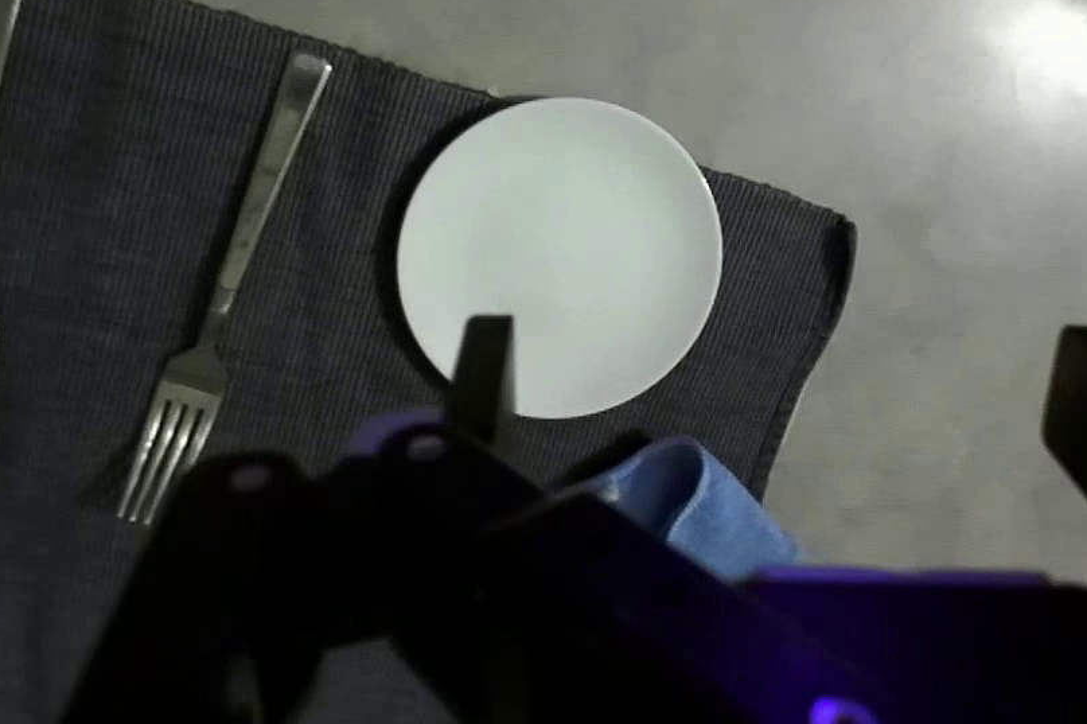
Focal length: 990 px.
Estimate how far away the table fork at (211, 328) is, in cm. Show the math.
True size ~ 21.1 cm
Opposite edges: (143, 523), (308, 54)
Apparent size = sqrt((308 - 143)**2 + (523 - 54)**2) = 497 px
Distance from the camera = focal length * true size / apparent size = 990 * 21.1 / 497 = 42.0 cm
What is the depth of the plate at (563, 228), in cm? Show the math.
True size ~ 13.9 cm
Opposite edges: (421, 180), (701, 328)
Apparent size = sqrt((701 - 421)**2 + (328 - 180)**2) = 317 px
Distance from the camera = focal length * true size / apparent size = 990 * 13.9 / 317 = 43.4 cm
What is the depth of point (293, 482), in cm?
10.7
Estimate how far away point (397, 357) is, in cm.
42.8
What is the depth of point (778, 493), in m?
0.483
